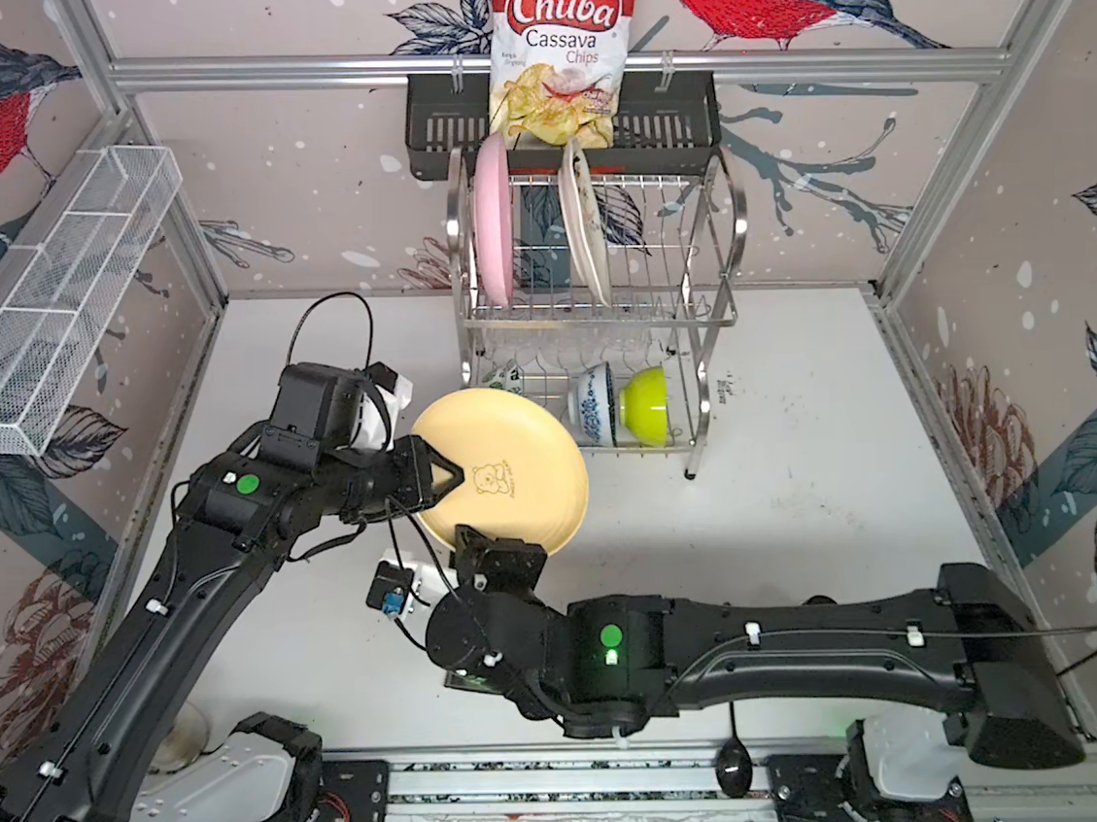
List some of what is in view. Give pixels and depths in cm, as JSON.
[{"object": "white floral plate", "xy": [579, 184], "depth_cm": 86.3}, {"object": "pink plate", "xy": [492, 193], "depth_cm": 71.3}, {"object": "lime green bowl", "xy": [644, 404], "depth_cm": 94.1}, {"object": "blue white floral bowl", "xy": [598, 409], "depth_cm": 91.2}, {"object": "red cassava chips bag", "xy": [559, 23], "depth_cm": 84.1}, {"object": "white wire mesh shelf", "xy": [45, 308], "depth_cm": 78.4}]
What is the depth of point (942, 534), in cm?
95.3
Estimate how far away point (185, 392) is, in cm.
117.1
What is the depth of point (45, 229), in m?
0.806
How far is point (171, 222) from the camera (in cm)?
113.3
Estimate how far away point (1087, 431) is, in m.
0.834
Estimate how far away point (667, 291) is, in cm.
106.5
